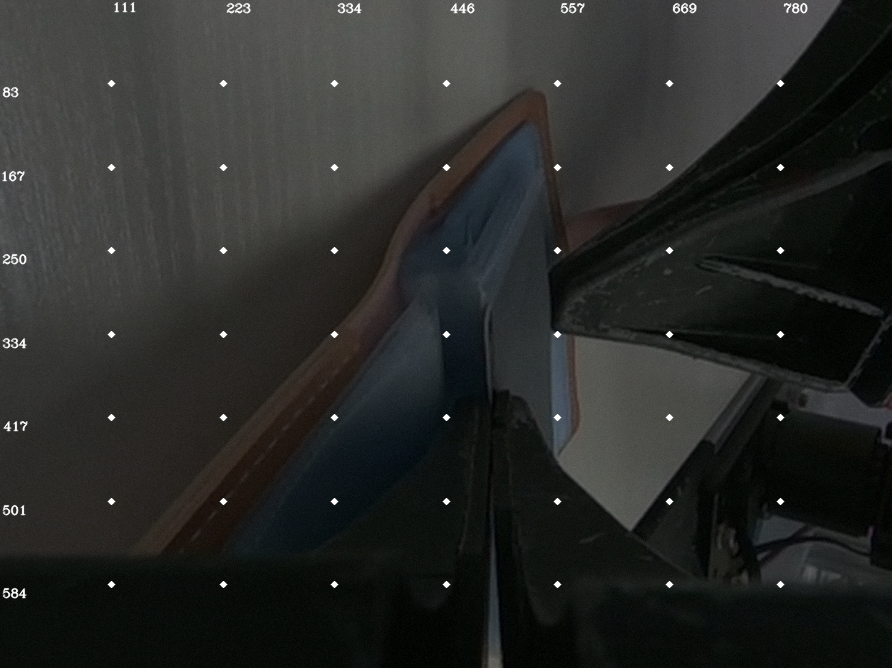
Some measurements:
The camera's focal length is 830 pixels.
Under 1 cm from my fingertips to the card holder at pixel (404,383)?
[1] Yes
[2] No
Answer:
2
